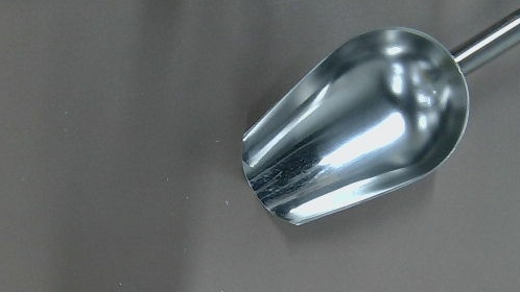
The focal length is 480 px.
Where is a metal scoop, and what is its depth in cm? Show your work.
Location: (376, 117)
Edges: (381, 29), (463, 131)
Span in the image = √((463 - 381)² + (131 - 29)²) = 131 px
Actual span ≈ 8.0 cm
Distance = focal length · actual span / span in the image = 480 · 8.0 / 131 = 29.3 cm
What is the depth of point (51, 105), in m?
0.333
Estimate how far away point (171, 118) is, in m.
0.335
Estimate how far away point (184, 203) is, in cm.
33.6
